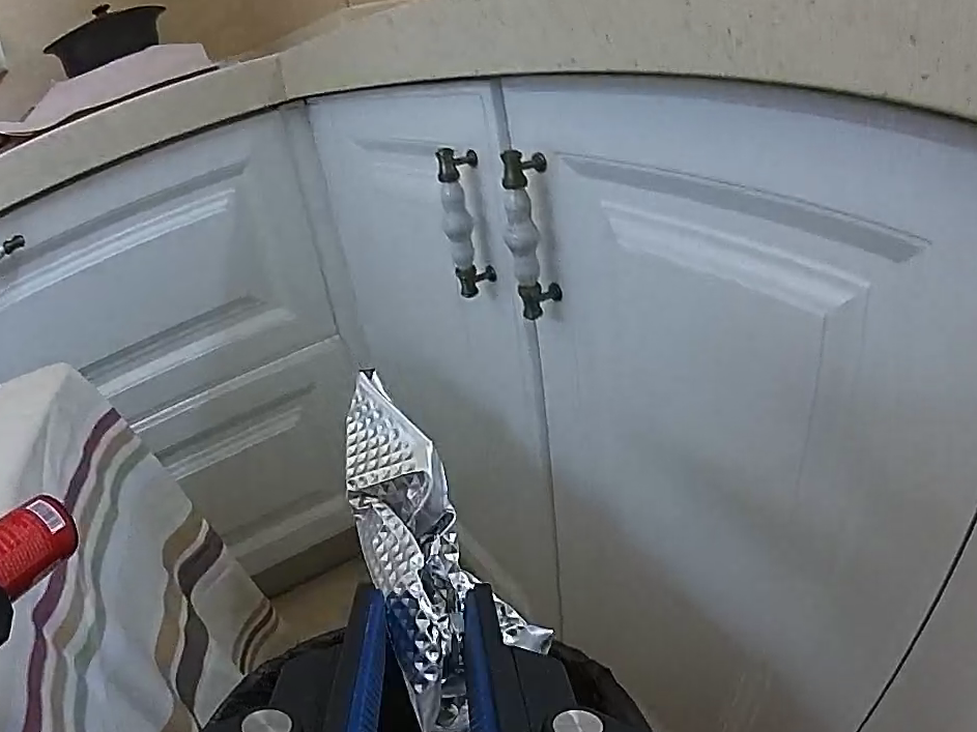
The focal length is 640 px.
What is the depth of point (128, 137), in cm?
58.1
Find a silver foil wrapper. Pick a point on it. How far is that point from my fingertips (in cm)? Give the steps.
Where the fingertips would meet: at (431, 625), depth ≈ 12.9 cm
Silver foil wrapper: at (392, 467), depth ≈ 13.6 cm
Ahead = object depth − fingertip depth = 13.6 − 12.9 = 0.7 cm
Right of the fingertips ≈ -0.8 cm
Down from the fingertips ≈ -3.2 cm
Distance = √(ahead² + right² + down²) = √(0.7² + (-0.8)² + (-3.2)²) = 3.4 cm
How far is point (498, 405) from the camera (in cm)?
58.8
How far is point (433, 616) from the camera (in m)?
0.121
